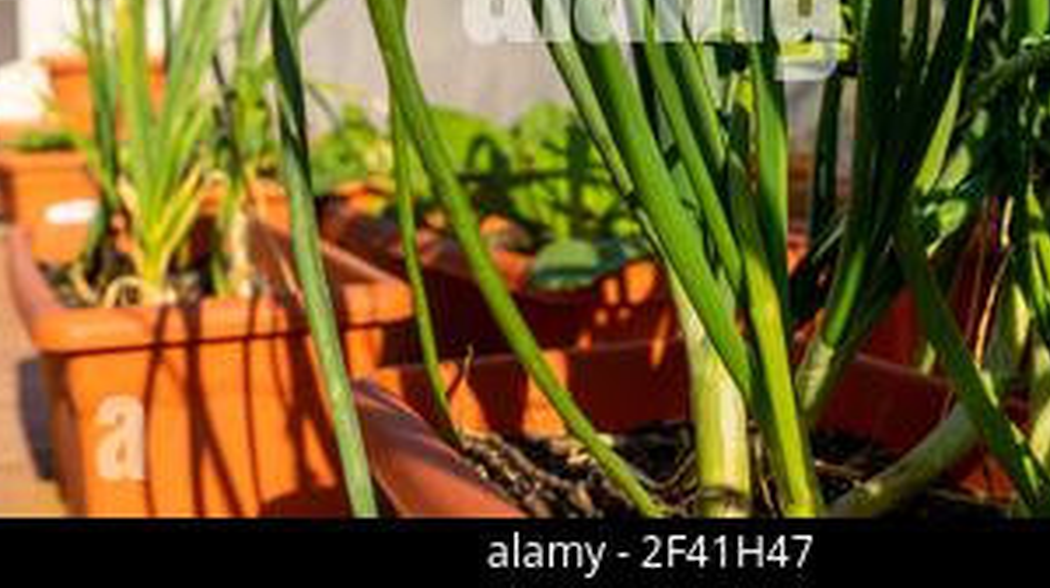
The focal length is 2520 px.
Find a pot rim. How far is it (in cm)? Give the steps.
Location: (201, 316)
Endpoints: (19, 313), (407, 299)
Apparent size = √((407 - 19)² + (313 - 299)²) = 388 px
True size ≈ 21.5 cm
Depth = focal length · true size / apparent size = 2520 · 21.5 / 388 = 139.6 cm
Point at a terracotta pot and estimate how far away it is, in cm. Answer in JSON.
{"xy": [656, 400], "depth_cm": 103.7}
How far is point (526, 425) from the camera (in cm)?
102.3
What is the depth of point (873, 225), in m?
0.823
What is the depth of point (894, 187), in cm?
82.2
